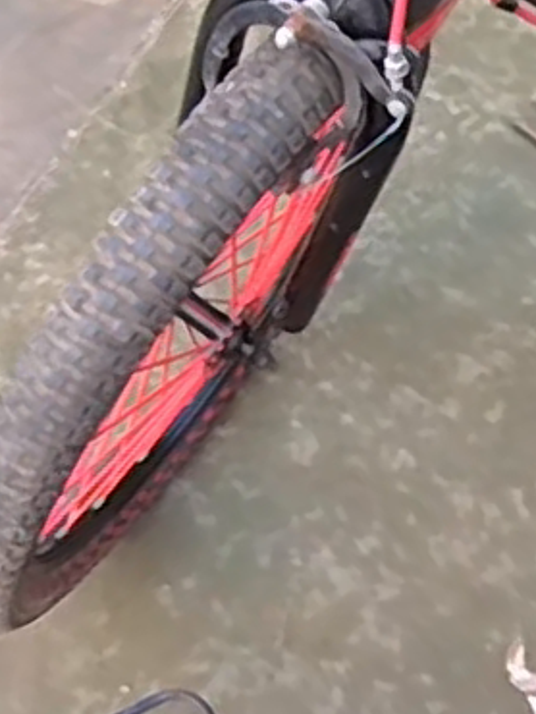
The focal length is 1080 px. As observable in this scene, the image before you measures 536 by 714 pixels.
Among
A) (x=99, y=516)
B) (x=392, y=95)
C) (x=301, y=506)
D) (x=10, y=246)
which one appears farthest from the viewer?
(x=10, y=246)

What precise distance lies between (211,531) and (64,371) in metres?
0.434

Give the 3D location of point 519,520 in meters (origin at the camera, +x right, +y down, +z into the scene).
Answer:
(0.212, 0.137, 0.910)

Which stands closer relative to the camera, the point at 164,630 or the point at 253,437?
the point at 164,630

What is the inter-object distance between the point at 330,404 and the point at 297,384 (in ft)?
0.120

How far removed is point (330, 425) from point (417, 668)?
231 mm

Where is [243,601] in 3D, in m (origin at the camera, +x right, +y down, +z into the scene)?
(-0.019, 0.201, 0.898)

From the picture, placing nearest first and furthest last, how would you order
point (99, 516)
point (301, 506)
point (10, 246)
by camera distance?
point (99, 516), point (301, 506), point (10, 246)

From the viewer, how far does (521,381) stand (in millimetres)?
985

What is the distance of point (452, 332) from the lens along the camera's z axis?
1029 mm

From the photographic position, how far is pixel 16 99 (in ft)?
4.131

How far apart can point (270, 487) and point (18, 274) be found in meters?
0.362

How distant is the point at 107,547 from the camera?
869 mm

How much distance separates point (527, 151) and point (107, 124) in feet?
1.536

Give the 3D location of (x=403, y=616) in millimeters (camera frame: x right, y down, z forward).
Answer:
(109, 208, 872)

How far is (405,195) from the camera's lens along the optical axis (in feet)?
3.710

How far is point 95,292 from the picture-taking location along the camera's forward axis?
0.518 meters

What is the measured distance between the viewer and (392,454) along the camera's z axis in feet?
3.126

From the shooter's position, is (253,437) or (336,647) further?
(253,437)

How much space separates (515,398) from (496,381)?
2.5cm

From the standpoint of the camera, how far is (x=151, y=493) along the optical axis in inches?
36.66

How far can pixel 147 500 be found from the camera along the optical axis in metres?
0.926

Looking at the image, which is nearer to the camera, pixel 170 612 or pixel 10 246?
pixel 170 612
